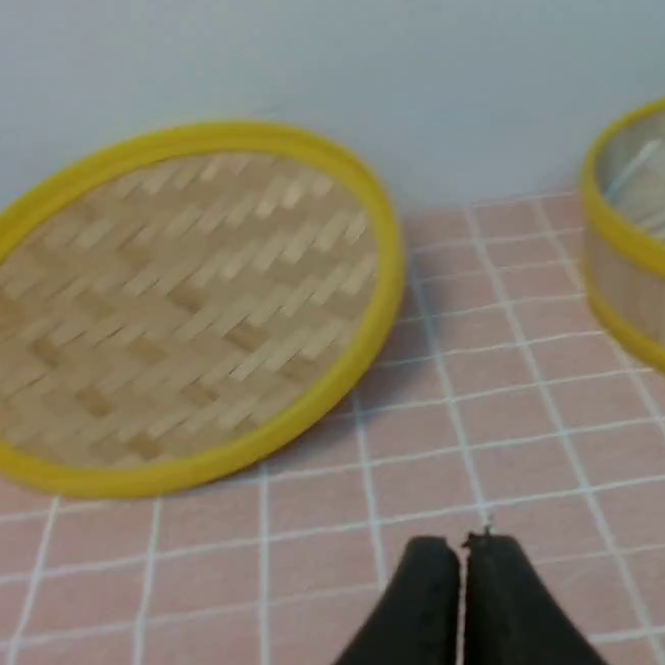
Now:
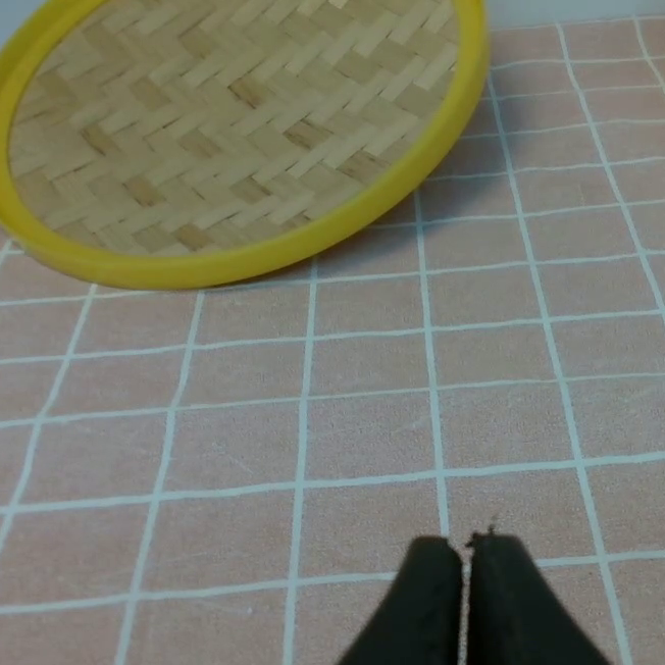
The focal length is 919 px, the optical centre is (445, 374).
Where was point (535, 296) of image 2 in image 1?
[470, 481]
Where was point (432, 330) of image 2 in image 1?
[378, 523]
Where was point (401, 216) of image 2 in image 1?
[340, 408]
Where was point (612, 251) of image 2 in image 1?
[536, 431]
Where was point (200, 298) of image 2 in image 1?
[158, 505]
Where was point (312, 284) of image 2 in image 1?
[263, 482]
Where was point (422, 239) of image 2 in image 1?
[362, 429]
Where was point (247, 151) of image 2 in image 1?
[194, 354]
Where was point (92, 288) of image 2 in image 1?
[54, 501]
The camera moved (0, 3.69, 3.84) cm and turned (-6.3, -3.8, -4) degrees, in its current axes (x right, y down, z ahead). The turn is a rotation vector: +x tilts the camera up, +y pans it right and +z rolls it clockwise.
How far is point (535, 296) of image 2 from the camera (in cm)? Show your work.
Same point in image 1: (470, 481)
Lens distortion: small
Without the rotation = (470, 481) rotated by (6.3, 3.8, 4) degrees = (527, 383)
Shift in y = 383 - 296 = 87 px
Pixels from centre = 383 - 374 = 9 px
Depth = (focal length * move down - pixels from centre * move ahead) / shift = (919 * 3.69 - 9 * 3.84) / 87 = (3391.11 - 34.56) / 87 = 3356.55 / 87 = 38.6 cm
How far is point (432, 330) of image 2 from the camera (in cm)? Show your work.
Same point in image 1: (378, 523)
Lens distortion: small
Without the rotation = (378, 523) rotated by (6.3, 3.8, 4) degrees = (433, 418)
Shift in y = 418 - 330 = 88 px
Pixels from centre = 418 - 374 = 44 px
Depth = (focal length * move down - pixels from centre * move ahead) / shift = (919 * 3.69 - 44 * 3.84) / 88 = (3391.11 - 168.96) / 88 = 3222.15 / 88 = 36.6 cm
